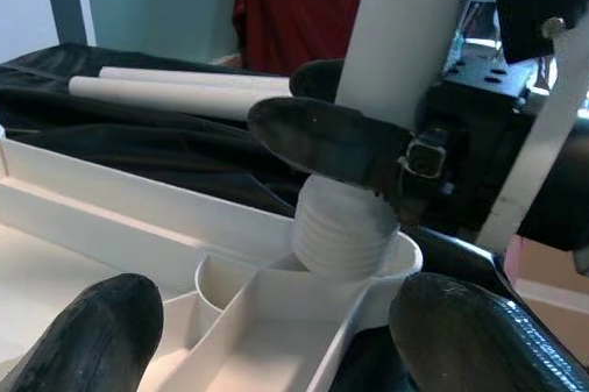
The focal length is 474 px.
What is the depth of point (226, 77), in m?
0.499
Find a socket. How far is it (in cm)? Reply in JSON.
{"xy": [357, 259], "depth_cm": 20.7}
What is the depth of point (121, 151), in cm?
38.7
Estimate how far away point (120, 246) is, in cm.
26.9
